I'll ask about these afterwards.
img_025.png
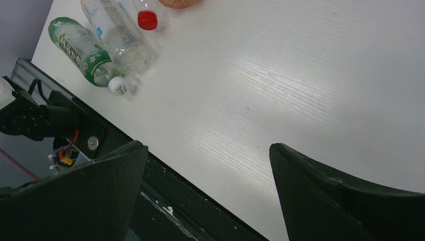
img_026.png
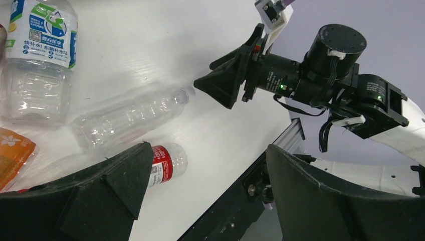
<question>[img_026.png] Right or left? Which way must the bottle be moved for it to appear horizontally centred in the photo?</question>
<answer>right</answer>
